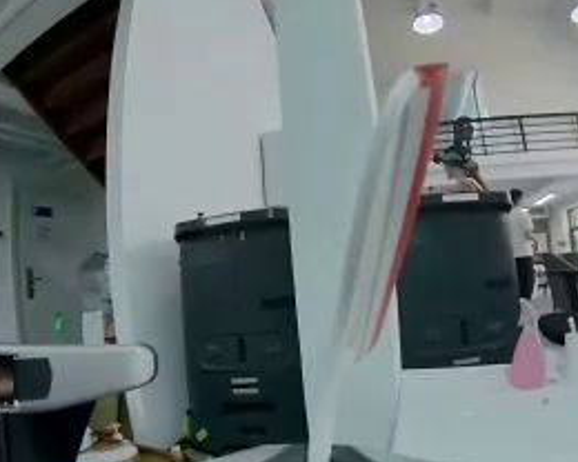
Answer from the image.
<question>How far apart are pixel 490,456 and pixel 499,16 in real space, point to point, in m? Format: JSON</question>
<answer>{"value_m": 7.32}</answer>
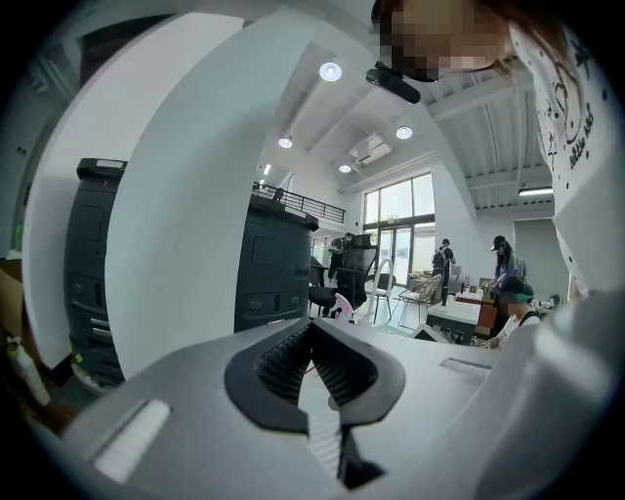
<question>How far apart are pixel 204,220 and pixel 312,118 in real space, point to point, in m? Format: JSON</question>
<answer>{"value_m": 5.77}</answer>
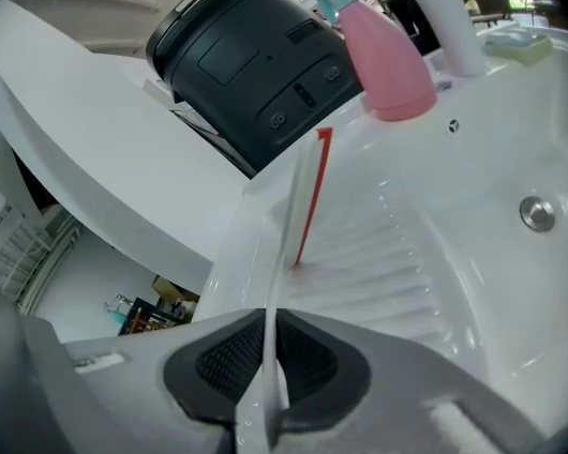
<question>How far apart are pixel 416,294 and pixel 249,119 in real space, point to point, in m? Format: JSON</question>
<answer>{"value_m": 0.56}</answer>
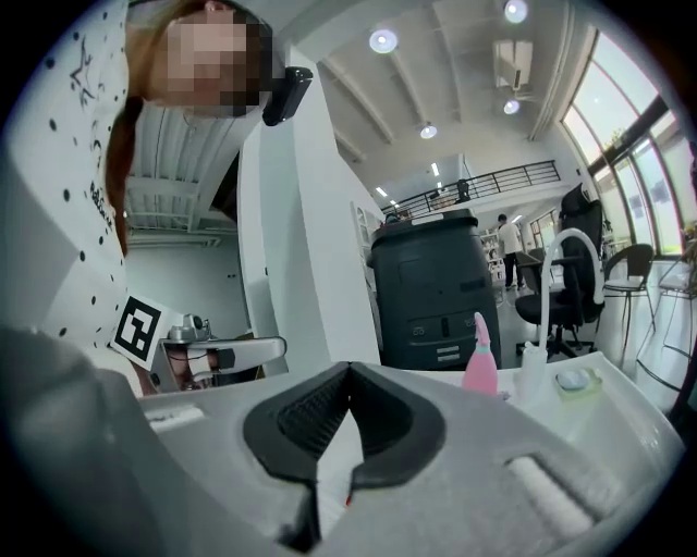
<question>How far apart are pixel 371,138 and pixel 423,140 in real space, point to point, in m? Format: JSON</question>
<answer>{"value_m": 1.65}</answer>
